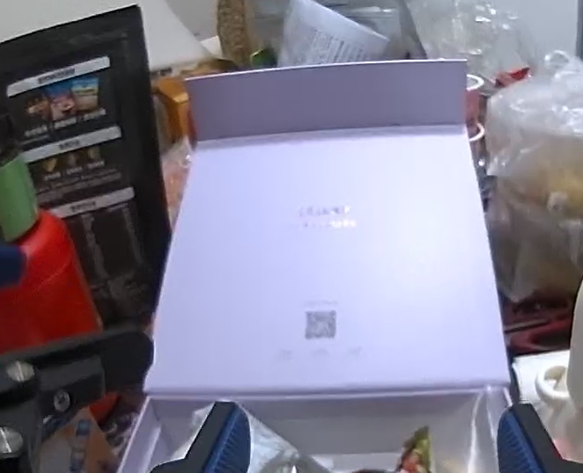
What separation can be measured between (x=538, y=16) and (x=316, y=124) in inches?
24.35

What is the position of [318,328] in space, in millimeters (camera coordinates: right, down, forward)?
(16, 56, 327)

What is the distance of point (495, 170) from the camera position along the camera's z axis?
374 mm

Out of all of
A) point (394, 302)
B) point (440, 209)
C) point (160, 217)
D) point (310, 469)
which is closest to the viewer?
point (310, 469)

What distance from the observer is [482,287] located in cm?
32.4

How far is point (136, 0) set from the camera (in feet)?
1.956

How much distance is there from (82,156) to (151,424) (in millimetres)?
206

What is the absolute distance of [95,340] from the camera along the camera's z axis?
13.7cm

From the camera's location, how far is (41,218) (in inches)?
13.34

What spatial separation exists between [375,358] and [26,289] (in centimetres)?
22.1

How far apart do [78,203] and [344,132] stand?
0.713 ft

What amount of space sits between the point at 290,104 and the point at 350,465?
27.3 cm

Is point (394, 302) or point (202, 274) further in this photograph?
point (202, 274)

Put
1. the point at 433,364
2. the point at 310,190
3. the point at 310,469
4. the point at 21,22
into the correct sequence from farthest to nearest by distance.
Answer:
the point at 21,22 → the point at 310,190 → the point at 433,364 → the point at 310,469

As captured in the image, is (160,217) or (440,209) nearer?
(440,209)

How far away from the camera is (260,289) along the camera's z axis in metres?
0.351

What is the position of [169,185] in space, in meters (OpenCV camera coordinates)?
(-0.117, -0.048, 0.508)

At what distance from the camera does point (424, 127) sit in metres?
0.416

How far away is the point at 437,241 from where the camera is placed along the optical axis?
350mm

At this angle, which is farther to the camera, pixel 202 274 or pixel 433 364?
pixel 202 274

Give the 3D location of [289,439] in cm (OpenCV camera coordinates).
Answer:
(-0.4, 12.5, 32.1)

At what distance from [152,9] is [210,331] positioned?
439 millimetres

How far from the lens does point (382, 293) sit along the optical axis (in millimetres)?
334
